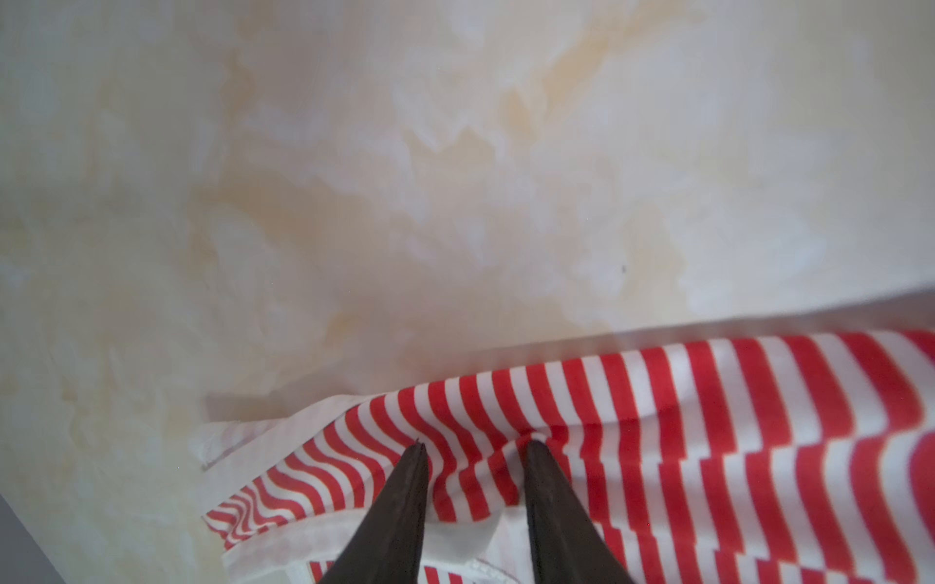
In the wrist camera image, pointing straight at the striped cloth seen at x=745, y=457 requires the gripper to move up.
In this image, the striped cloth seen at x=745, y=457 sits on the gripper's right.
